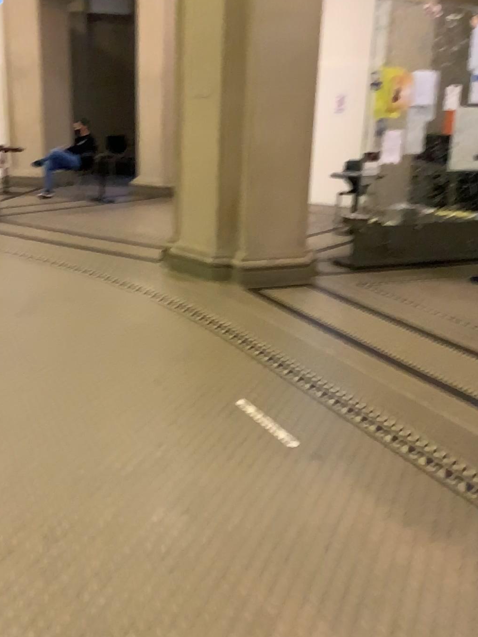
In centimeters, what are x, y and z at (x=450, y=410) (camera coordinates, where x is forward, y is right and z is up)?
(394, 109, -47)

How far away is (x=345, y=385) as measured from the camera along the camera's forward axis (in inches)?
165

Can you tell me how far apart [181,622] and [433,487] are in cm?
134

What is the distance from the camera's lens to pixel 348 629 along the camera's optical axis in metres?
2.23

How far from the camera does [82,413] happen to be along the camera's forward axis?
3663 millimetres

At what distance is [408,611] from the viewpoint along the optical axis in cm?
233

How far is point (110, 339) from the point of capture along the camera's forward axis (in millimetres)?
4738

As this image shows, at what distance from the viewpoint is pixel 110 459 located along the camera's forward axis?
3217 mm

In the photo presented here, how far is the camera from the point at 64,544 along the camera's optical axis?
8.43 ft

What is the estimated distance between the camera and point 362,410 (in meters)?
3.87

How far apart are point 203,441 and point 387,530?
0.99 meters

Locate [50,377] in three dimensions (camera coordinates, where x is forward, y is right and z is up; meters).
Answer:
(4.08, -1.03, -0.33)

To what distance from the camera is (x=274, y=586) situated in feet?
7.89

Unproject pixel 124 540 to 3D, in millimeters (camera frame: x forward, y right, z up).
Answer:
(2613, -400, -783)
